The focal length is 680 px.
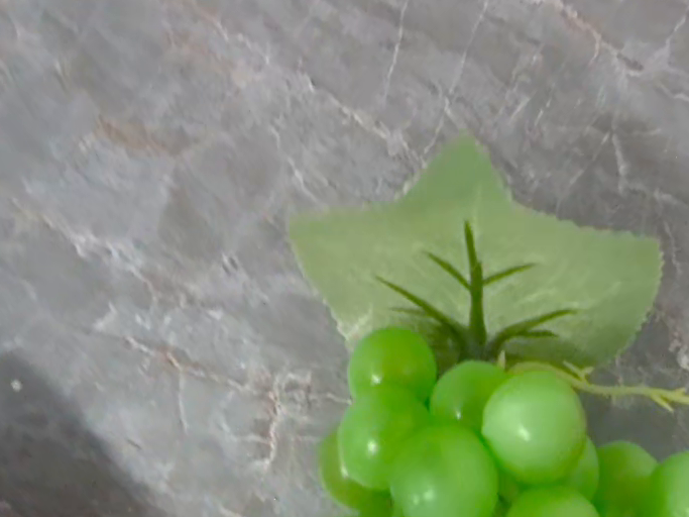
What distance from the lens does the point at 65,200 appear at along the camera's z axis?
178 millimetres

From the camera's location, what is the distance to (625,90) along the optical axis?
0.569ft

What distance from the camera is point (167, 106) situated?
0.181 metres

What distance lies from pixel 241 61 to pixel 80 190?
0.159 ft

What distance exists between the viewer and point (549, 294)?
0.132 metres

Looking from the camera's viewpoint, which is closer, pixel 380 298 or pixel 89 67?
pixel 380 298

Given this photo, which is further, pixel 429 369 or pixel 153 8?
pixel 153 8

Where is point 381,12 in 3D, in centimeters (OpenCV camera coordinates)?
(1.1, -5.9, 18.2)

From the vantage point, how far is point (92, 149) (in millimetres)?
180

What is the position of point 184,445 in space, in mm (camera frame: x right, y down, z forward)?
(-35, 41, 164)

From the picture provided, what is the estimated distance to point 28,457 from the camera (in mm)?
166

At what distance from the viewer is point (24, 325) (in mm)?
172

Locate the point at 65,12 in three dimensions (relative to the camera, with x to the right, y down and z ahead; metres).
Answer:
(-0.066, -0.055, 0.188)

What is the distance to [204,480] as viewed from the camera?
162 millimetres

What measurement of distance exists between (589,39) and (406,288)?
3.46 inches

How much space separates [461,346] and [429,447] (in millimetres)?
45

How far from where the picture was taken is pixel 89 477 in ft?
0.538

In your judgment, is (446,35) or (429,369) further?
(446,35)

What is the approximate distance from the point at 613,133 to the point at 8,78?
0.150 meters

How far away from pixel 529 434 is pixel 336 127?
96 mm

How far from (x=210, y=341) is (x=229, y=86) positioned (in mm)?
60
